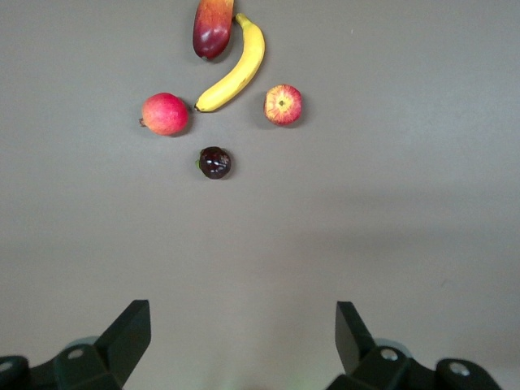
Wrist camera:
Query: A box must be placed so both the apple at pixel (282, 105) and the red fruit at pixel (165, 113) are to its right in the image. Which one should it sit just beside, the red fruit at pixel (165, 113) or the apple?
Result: the red fruit
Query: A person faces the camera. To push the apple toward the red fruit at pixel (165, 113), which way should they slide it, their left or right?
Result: right
